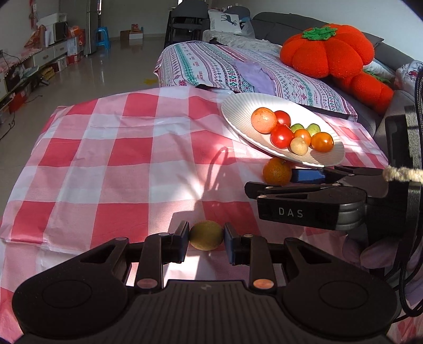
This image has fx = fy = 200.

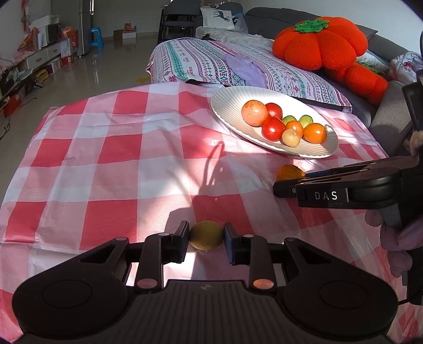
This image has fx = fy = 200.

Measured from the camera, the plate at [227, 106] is 297 mm away.
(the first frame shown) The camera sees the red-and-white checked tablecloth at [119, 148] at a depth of 243 mm.
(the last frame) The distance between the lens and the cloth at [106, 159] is 221 mm.
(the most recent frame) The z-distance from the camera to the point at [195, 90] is 338 mm.
